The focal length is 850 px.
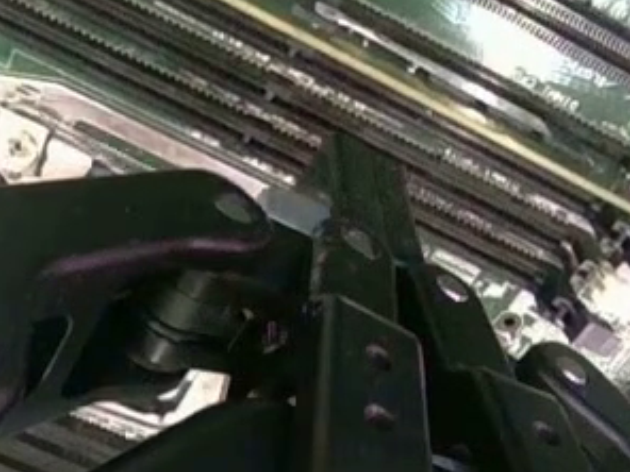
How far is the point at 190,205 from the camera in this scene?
0.111 metres

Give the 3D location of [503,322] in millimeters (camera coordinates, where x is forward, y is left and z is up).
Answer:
(196, -43, -20)

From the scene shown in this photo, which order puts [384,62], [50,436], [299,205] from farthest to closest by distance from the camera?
1. [50,436]
2. [384,62]
3. [299,205]

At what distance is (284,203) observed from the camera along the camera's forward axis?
0.441 ft

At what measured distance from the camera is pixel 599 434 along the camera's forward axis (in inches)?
4.41

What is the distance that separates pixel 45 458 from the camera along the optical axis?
8.55 inches

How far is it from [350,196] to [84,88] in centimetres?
6.7

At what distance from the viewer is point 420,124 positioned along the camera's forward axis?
17.1cm

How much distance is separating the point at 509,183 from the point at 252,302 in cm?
8.2

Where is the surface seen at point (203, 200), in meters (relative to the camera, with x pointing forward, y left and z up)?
(0.113, 0.015, 0.005)

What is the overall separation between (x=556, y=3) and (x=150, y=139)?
84 mm

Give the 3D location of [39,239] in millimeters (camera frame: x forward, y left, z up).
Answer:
(90, 30, 0)

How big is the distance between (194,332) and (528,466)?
0.150ft

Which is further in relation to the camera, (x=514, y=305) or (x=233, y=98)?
(x=514, y=305)

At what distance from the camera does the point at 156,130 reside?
0.176 meters

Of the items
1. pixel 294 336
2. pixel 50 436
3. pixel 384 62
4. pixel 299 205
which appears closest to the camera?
pixel 294 336

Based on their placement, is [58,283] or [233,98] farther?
[233,98]

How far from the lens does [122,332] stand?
0.109 metres

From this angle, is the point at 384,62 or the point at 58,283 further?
the point at 384,62

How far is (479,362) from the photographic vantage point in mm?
114

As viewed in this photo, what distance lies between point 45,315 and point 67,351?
0.035ft

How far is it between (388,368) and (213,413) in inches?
0.80

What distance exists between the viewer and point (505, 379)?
10.5cm
